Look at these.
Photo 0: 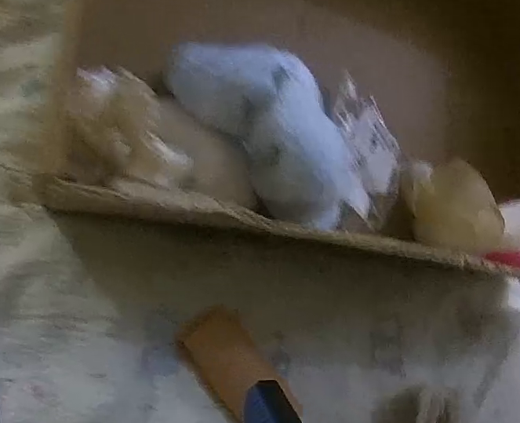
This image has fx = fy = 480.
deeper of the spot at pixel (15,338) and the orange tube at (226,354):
orange tube at (226,354)
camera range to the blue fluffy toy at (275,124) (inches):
5
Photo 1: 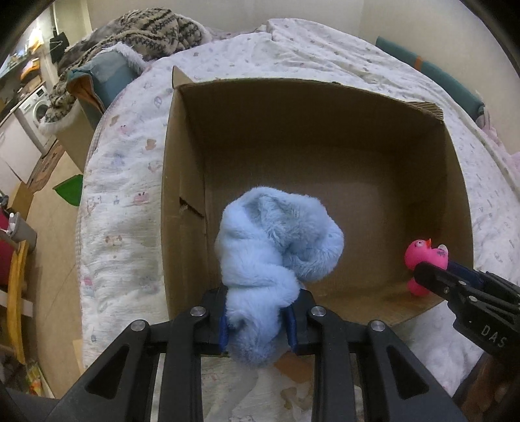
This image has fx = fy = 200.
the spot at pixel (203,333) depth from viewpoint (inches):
3
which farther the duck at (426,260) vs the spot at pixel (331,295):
spot at pixel (331,295)
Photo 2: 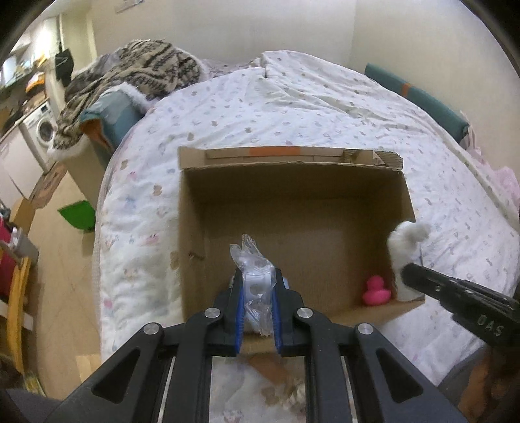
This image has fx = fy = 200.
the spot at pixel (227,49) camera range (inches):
41
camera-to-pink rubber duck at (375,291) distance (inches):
9
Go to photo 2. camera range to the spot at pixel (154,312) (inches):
10
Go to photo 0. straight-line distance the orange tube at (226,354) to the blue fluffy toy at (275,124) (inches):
3
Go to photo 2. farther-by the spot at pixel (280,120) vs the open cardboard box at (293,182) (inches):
13
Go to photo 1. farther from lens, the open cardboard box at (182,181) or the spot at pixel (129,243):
spot at pixel (129,243)
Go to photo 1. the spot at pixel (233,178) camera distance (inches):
8
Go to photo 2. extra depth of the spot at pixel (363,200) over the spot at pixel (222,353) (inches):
10
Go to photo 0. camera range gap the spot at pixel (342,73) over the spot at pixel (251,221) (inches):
5
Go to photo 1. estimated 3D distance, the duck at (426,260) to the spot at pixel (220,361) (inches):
8
